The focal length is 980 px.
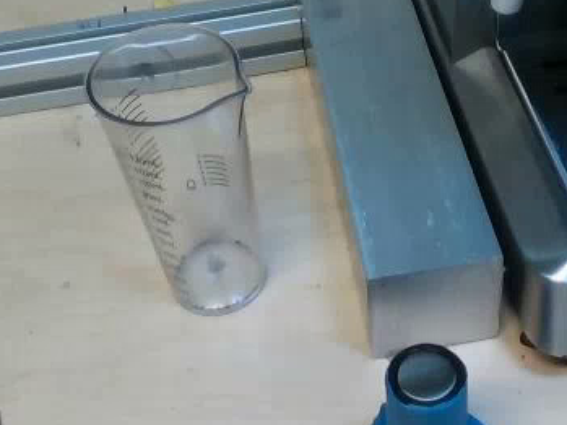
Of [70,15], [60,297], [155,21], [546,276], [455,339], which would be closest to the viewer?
[546,276]

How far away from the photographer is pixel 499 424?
14.31 inches

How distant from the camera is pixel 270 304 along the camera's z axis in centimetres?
41.5

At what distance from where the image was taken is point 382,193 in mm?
378

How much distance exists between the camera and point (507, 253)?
361 millimetres

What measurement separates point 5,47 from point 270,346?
0.718ft

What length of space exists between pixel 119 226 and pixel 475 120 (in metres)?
0.168

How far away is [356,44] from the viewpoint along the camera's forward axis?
17.33 inches

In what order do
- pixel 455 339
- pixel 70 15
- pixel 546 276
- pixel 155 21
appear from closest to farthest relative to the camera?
pixel 546 276 → pixel 455 339 → pixel 155 21 → pixel 70 15

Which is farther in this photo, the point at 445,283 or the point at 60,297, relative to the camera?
the point at 60,297

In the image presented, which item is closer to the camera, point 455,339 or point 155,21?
point 455,339

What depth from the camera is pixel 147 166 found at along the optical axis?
0.341m

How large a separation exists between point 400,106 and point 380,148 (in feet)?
0.084

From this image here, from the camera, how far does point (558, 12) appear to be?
413mm

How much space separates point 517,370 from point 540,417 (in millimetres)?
22

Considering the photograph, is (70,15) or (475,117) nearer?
(475,117)

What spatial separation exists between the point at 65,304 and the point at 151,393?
6.3cm

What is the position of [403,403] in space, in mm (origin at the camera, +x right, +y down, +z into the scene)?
(37, 60, 305)

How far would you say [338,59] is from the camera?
43.5cm

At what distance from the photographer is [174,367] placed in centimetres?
39.9

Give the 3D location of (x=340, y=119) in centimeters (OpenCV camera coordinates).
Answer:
(2.4, -3.9, 40.9)

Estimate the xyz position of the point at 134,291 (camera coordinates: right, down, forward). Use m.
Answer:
(-0.064, 0.034, 0.428)

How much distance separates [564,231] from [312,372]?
11.3 centimetres
